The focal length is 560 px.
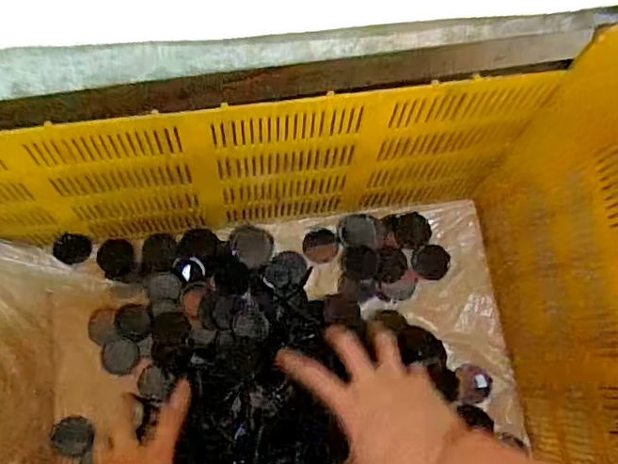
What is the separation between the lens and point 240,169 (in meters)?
0.438

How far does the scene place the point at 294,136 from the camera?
40.6 cm

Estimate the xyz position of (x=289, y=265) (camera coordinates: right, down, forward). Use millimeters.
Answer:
(-21, 32, 539)

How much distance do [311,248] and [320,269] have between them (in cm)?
2.2

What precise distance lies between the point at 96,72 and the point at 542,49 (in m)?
0.399

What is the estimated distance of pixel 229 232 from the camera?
53.5 cm

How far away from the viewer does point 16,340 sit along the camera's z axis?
0.465 m

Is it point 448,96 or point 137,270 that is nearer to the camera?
point 448,96

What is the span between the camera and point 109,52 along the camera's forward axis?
1.087 feet

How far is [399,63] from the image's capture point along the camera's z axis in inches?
20.79

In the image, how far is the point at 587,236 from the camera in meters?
0.443

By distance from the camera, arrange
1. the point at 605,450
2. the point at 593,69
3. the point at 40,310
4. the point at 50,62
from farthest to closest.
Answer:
1. the point at 40,310
2. the point at 605,450
3. the point at 593,69
4. the point at 50,62

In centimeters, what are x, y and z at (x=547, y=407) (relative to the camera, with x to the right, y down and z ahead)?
(20.1, 14.9, 49.9)

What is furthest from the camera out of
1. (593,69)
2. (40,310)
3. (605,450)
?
(40,310)

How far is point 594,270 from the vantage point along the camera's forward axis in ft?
1.443

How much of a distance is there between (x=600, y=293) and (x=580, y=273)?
2.3cm

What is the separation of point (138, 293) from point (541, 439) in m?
0.381

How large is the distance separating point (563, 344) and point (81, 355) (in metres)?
0.417

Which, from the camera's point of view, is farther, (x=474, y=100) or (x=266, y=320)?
(x=266, y=320)

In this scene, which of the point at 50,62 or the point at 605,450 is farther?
the point at 605,450

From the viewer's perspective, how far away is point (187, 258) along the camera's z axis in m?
0.527

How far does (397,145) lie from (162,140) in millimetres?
180

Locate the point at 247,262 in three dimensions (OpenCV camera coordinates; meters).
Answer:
(-0.059, 0.028, 0.528)
